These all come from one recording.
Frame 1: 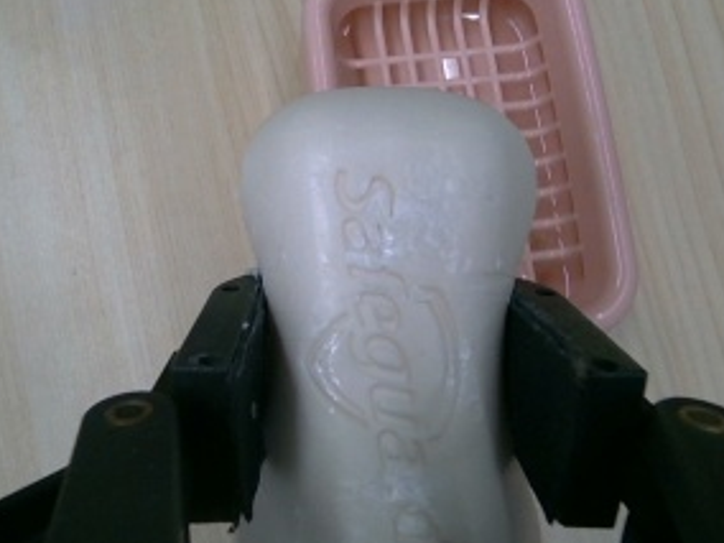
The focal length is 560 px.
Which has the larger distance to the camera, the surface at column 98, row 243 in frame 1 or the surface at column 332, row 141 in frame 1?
The surface at column 98, row 243 in frame 1.
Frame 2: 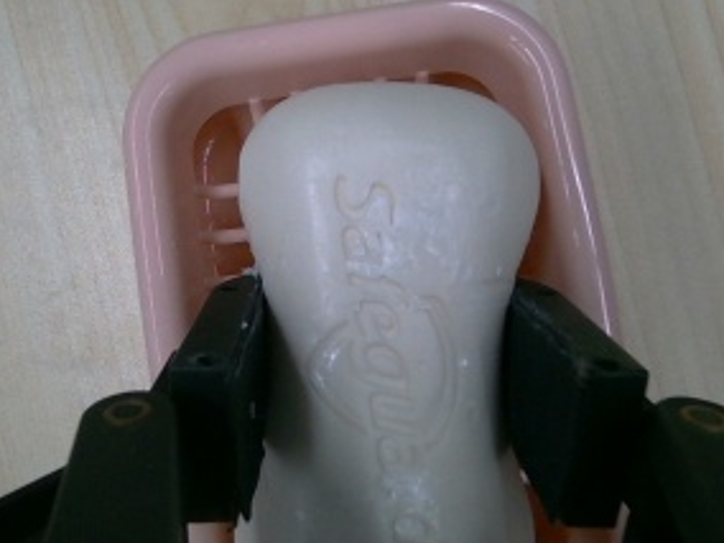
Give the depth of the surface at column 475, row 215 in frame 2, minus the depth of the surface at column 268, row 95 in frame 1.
-11.8 cm.
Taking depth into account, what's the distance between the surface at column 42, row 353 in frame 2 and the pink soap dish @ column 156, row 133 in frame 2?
6.6 cm.
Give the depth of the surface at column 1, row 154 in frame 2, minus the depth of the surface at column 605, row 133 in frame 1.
-3.6 cm.
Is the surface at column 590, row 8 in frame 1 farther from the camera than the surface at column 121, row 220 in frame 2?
Yes.
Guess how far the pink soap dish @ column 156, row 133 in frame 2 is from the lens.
10.3 cm.
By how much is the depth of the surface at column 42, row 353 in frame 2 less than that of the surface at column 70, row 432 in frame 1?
4.1 cm.
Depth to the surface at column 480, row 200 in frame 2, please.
7.4 cm.
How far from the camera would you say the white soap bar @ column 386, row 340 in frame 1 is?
6.9 cm.
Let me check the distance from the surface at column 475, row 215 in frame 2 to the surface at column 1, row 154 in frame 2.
12.3 cm.
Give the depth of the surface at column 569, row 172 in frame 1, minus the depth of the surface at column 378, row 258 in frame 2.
10.5 cm.
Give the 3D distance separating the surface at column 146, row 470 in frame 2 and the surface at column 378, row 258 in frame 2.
3.6 cm.
